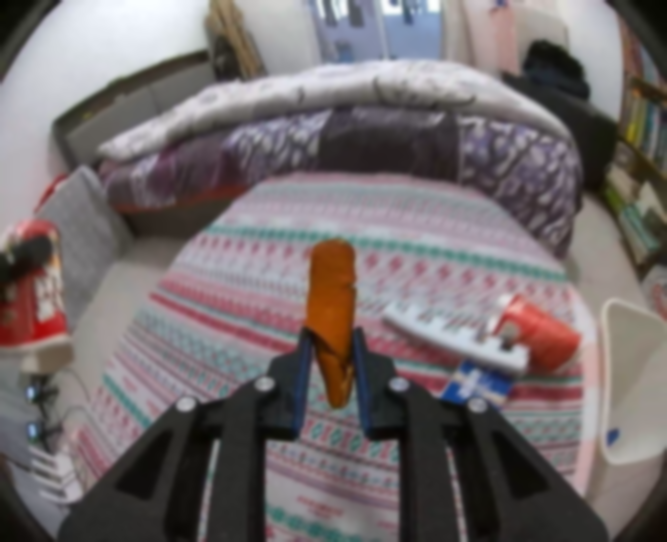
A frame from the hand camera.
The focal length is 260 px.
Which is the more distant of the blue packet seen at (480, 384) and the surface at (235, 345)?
surface at (235, 345)
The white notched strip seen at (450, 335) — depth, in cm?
20.8
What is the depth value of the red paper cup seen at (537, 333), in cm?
16.6
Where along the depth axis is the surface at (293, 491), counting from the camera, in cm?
15.9
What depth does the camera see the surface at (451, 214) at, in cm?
33.9
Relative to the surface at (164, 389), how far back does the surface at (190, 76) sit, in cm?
113.7
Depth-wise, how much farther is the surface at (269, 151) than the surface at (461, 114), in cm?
11.8
